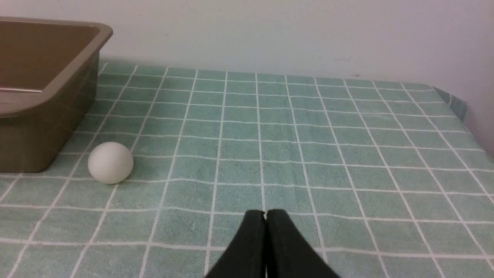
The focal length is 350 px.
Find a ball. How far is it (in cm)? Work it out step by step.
Position in the image: (110, 162)
Endpoints: (104, 183), (116, 142)
Size in pixels = √((116 − 104)² + (183 − 142)²) = 43 px
True size ≈ 4.1 cm
Distance from the camera = focal length × true size / size in pixels = 350 × 4.1 / 43 = 33.4 cm
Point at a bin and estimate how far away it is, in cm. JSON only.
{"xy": [46, 100], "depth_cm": 30.5}
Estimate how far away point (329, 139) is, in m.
0.439
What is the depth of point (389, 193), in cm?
36.8
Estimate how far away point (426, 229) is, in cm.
32.9
